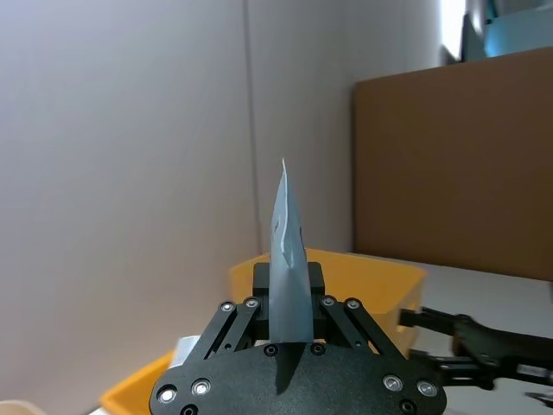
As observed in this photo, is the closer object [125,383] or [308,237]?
[125,383]

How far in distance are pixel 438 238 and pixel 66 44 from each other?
0.886 meters

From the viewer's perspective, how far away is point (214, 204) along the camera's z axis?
596mm

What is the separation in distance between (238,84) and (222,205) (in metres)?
0.224

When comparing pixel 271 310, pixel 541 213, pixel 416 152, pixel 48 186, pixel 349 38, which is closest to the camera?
pixel 271 310

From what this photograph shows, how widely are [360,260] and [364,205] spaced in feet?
1.330

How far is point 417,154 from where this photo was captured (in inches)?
34.97

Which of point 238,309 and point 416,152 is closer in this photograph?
point 238,309

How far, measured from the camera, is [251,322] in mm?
151

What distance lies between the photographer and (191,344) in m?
0.394

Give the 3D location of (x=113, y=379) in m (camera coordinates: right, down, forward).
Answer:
(-0.224, 0.236, 0.466)

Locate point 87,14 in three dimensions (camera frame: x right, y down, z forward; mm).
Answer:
(-224, -232, 401)

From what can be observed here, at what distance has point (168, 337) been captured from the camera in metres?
0.537

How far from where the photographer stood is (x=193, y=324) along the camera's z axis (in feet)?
1.894

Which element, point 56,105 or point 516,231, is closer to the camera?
point 56,105

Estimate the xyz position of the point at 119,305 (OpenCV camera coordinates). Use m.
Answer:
(-0.214, 0.132, 0.463)

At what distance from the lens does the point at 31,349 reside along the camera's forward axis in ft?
1.249

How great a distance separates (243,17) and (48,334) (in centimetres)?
58.0

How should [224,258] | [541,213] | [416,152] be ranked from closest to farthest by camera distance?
[224,258] → [541,213] → [416,152]

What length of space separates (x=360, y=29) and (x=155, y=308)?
3.120ft

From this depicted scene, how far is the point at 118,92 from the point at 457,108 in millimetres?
742

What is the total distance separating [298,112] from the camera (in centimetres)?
78.2

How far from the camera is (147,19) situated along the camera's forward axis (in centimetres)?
46.4
